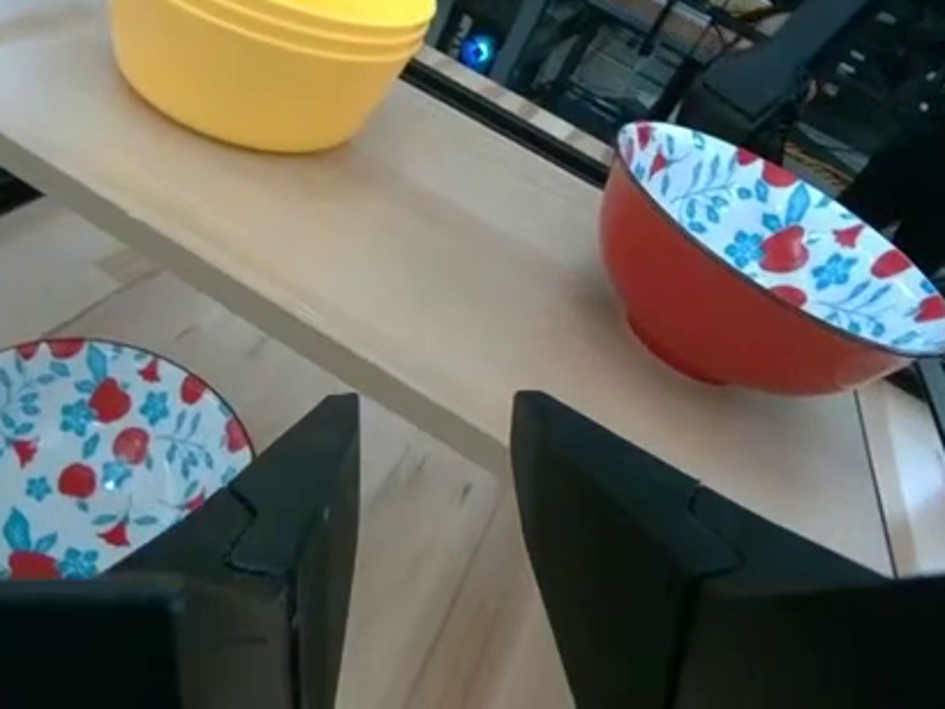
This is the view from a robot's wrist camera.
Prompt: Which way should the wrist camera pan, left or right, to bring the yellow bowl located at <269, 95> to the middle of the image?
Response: left

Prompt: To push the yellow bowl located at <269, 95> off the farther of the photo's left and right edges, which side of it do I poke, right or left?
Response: left

